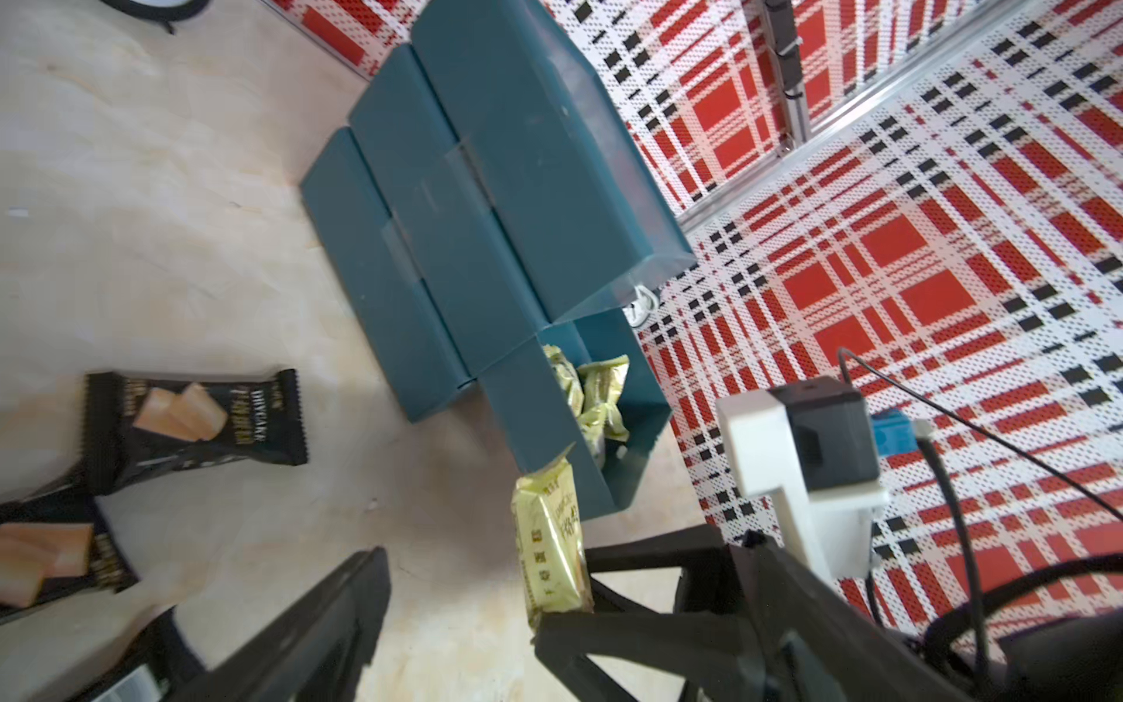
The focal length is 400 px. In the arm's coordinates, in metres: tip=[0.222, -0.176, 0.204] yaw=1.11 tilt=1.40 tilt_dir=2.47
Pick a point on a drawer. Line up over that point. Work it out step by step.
Drawer: pixel (383, 286)
Going straight down, the gripper lands at: (235, 683)
Error right in the image: about -0.036 m (as if seen from straight overhead; perspective puts the point's pixel right of the landing spot)
Error up in the image: about 0.210 m
Image right, in the arm's axes = (cos(yaw), sin(yaw)) = (cos(1.11), sin(1.11)) = (0.445, 0.896)
Image up, in the arm's axes = (-sin(yaw), cos(yaw)) = (-0.896, 0.445)
Move = error right * image right + error up * image up = -0.036 * (0.445, 0.896) + 0.210 * (-0.896, 0.445) = (-0.204, 0.061) m
Goal = tip + move = (0.222, -0.176) + (-0.204, 0.061) = (0.018, -0.115) m
Length of the move = sqrt((-0.204)^2 + 0.061^2) = 0.213 m
Lined up to begin with (within 0.02 m)? 0.213 >= 0.02, so no
